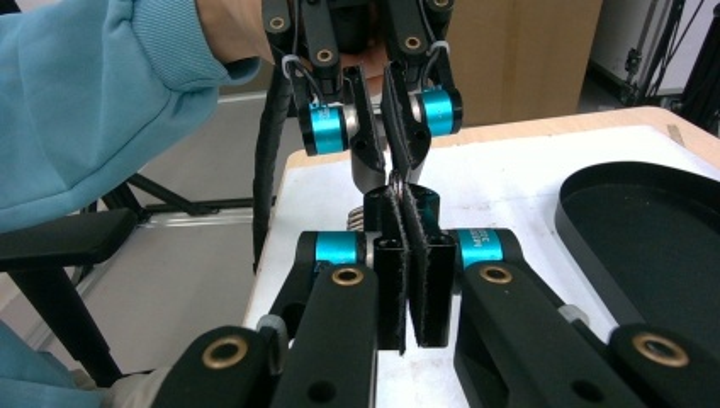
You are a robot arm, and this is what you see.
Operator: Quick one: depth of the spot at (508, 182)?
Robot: Estimated at 433 mm.
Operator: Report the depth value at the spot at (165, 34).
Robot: Approximately 242 mm.
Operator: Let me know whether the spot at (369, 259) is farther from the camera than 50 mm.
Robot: Yes
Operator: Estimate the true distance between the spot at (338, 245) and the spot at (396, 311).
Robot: Close to 21 mm.
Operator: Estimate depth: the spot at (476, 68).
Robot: That's 1702 mm.
